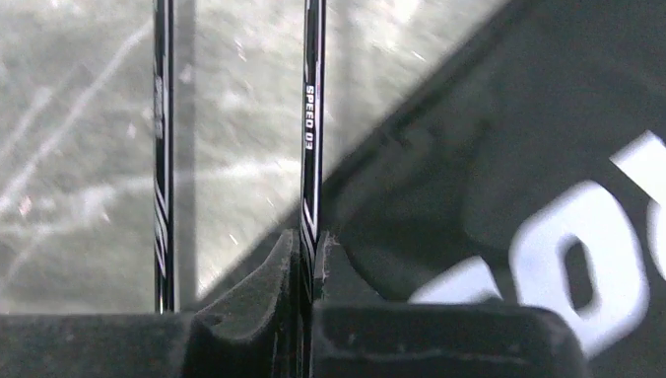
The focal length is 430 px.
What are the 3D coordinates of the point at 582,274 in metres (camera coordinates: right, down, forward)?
(0.084, 0.029, 0.143)

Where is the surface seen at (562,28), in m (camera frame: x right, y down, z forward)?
(0.075, -0.053, 0.140)

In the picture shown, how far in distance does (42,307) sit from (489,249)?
17.3cm

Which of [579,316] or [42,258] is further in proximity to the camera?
[42,258]

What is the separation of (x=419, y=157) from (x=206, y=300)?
0.10 meters

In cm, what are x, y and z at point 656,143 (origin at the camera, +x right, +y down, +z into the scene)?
(10.7, -1.5, 14.0)

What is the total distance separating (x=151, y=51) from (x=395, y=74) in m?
0.09

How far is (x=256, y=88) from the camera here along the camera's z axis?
163 mm

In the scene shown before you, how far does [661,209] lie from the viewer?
14.0 centimetres

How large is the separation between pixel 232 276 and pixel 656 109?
0.16 metres

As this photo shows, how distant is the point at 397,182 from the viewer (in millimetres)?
149

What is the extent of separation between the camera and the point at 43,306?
0.553 feet

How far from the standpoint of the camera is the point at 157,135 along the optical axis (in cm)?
16.3

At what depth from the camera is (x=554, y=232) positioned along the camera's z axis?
0.14 meters

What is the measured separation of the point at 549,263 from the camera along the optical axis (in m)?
0.14

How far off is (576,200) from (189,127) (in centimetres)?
14.0

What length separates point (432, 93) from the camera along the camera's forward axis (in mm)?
147

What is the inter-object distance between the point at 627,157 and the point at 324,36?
11.3 centimetres

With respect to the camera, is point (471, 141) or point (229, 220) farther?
point (229, 220)

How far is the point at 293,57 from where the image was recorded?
0.530ft
